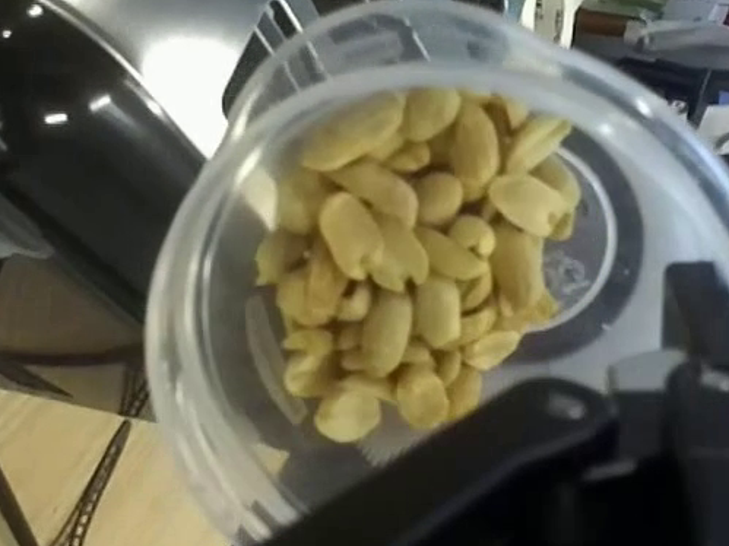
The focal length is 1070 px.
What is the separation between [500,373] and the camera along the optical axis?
0.189 m

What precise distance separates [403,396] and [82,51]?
11.4 cm

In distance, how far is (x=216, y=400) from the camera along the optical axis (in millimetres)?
175

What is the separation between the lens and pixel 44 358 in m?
0.391

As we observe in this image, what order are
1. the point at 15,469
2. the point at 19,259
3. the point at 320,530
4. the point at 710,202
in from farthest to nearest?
the point at 15,469
the point at 19,259
the point at 710,202
the point at 320,530

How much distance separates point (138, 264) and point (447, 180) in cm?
13.7

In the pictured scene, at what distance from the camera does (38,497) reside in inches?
20.72

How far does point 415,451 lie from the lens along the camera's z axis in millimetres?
114

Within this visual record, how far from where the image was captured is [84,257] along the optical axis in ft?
0.931

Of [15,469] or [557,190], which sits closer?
[557,190]

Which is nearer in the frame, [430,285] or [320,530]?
[320,530]

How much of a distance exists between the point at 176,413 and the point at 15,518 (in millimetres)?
357

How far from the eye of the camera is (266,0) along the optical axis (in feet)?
0.957

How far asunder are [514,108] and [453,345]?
0.041 m

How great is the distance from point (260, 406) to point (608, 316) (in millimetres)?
61

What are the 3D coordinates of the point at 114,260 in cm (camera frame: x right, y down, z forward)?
(-6.2, -0.4, 28.8)

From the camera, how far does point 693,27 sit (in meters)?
3.313

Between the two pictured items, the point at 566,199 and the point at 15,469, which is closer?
the point at 566,199

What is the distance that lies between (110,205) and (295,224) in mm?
109

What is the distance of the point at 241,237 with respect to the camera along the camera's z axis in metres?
0.175

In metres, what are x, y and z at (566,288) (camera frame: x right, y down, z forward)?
(0.035, 0.003, 0.186)

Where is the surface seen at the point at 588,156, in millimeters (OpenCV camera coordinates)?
(39, -20, 182)

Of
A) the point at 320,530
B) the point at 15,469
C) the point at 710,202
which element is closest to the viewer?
the point at 320,530
